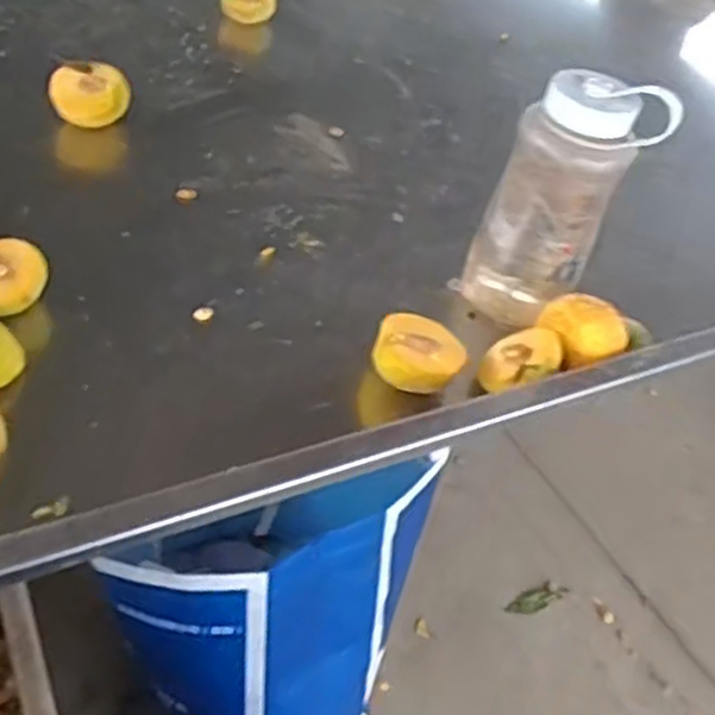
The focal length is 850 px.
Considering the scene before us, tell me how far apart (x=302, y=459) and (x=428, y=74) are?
0.615 meters

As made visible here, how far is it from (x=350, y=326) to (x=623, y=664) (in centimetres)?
52.6

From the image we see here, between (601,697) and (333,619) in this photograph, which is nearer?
(333,619)

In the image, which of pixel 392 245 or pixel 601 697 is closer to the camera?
pixel 392 245

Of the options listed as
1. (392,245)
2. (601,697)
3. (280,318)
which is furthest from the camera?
(601,697)

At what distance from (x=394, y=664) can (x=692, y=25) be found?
3.222ft

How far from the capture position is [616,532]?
104.3cm

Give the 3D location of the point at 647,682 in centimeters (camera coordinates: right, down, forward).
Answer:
(30.7, 34.4, 92.1)

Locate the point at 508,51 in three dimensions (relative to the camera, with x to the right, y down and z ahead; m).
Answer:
(0.185, -0.376, 1.039)

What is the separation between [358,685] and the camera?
736mm

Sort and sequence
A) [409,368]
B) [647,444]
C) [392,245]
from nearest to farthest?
1. [409,368]
2. [392,245]
3. [647,444]

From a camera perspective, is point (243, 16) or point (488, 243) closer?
point (488, 243)

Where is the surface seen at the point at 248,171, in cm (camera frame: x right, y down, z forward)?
(-10.3, -17.5, 78.8)

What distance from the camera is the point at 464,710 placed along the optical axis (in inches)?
33.84

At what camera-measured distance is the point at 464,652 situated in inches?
35.37

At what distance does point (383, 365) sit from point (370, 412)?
0.172 ft

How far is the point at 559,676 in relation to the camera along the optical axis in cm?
90.3

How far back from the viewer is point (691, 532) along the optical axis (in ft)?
3.504

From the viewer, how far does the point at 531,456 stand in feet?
3.567

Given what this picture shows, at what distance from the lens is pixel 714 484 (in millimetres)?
1125

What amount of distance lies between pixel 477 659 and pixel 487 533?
0.499 feet

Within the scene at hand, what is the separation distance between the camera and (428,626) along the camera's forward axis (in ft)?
2.975

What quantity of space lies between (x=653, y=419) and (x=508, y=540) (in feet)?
0.975
